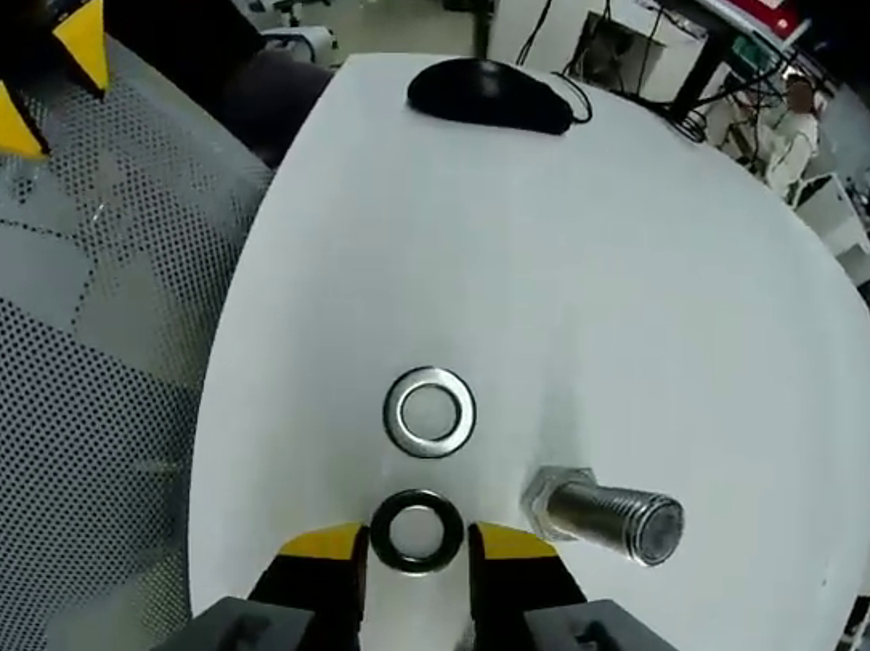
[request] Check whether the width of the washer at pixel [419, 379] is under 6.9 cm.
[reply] Yes.
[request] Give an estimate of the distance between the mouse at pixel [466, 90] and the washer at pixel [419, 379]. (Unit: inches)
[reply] 7.1 in.
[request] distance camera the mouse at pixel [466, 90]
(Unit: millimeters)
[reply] 149 mm.
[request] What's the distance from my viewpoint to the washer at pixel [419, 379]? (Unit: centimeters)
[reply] 13.5 cm.
